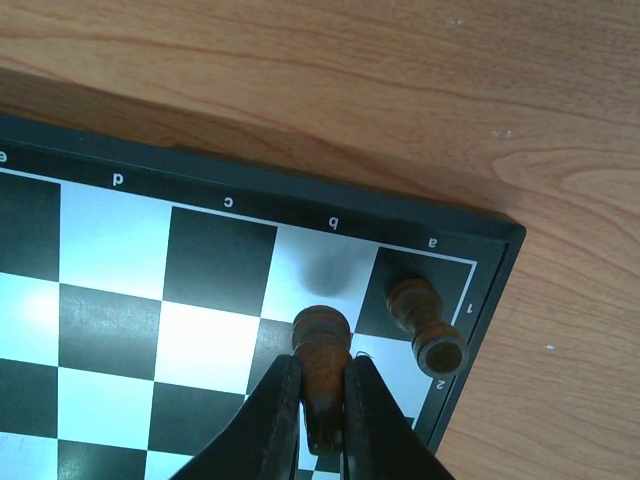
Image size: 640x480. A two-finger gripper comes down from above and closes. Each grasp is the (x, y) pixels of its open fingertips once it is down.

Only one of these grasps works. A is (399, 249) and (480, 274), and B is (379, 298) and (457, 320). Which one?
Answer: B

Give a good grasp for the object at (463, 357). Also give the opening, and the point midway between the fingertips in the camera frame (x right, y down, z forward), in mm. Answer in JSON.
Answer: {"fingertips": [[363, 338], [473, 279]], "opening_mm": 38, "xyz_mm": [30, 22, 121]}

